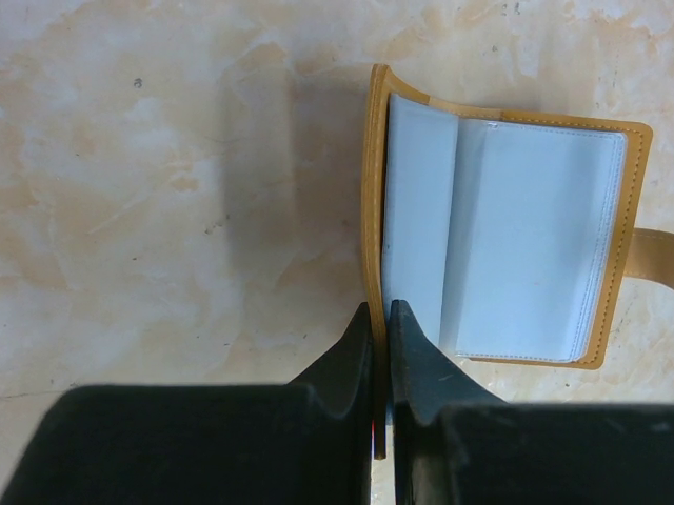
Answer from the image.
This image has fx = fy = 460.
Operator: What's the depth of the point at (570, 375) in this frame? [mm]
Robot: 245 mm.
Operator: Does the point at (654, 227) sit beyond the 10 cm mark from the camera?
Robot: Yes.
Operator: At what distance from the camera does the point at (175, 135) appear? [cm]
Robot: 13.6 cm.
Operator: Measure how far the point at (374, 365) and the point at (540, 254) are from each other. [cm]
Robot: 10.3 cm.
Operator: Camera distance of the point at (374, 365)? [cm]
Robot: 9.2 cm.
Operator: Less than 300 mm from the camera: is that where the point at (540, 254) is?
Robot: Yes.
